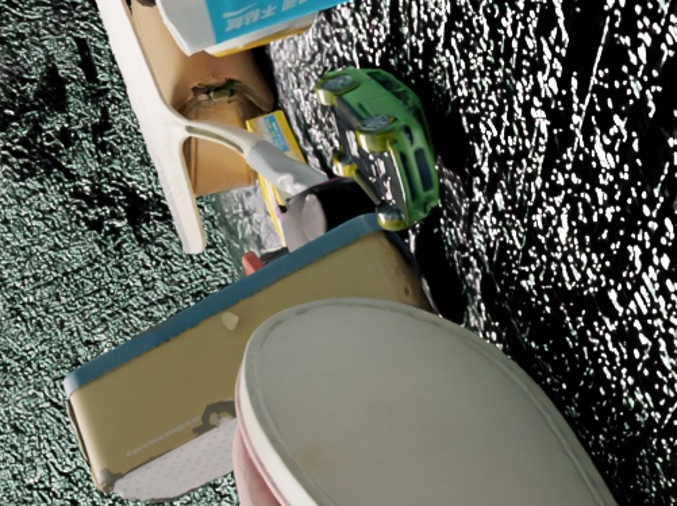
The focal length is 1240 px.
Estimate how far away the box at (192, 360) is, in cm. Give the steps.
Opposite edges: (86, 458), (419, 276)
Real size: about 17.5 cm
Apparent size = sqrt((419 - 86)^2 + (458 - 276)^2) = 379 px
Distance = focal length * real size / apparent size = 1240 * 17.5 / 379 = 57.3 cm
